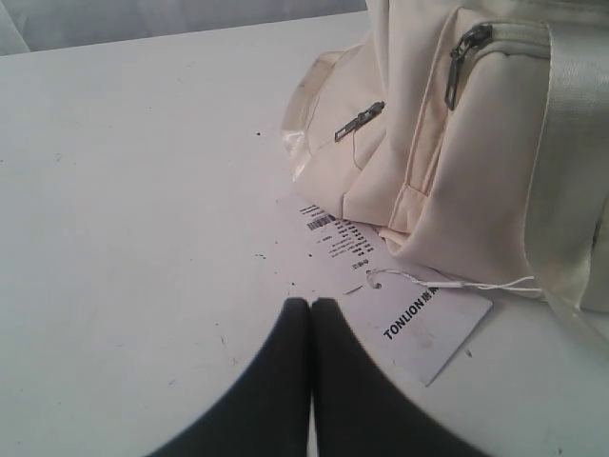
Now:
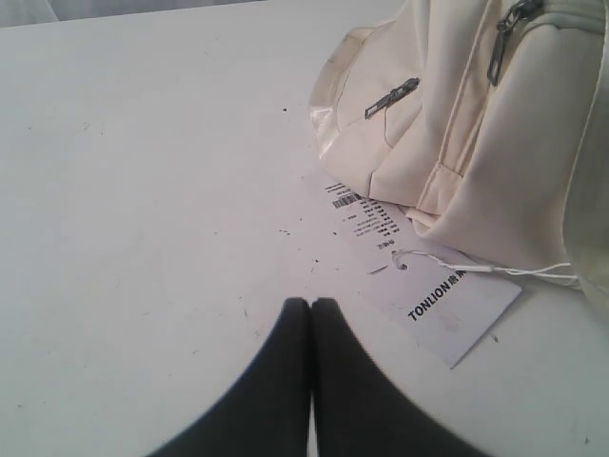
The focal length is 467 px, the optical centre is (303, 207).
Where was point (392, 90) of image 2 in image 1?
[359, 114]
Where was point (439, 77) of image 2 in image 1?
[400, 102]
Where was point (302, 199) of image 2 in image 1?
[277, 222]
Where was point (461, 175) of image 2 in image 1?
[426, 195]
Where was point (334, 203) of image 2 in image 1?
[309, 225]
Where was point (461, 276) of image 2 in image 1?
[434, 293]
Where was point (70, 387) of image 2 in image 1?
[45, 425]
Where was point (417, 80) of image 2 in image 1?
[382, 104]
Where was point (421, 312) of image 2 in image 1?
[396, 331]
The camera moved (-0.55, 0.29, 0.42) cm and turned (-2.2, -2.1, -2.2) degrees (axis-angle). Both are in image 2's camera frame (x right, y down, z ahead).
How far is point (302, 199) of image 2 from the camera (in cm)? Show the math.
Same point in image 1: (277, 222)
Lens distortion: small
Corrected for the turn = (277, 222) rotated by (2.2, 2.1, 2.2) degrees = (294, 203)
Shift in x = 294 − 302 = -8 px, too small to triangulate
Depth by eye ≈ 33.1 cm
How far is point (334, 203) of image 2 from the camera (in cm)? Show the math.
Same point in image 1: (309, 225)
Lens distortion: small
Corrected for the turn = (309, 225) rotated by (2.2, 2.1, 2.2) degrees = (326, 208)
Shift in x = 326 − 334 = -8 px, too small to triangulate
Depth by eye ≈ 32.4 cm
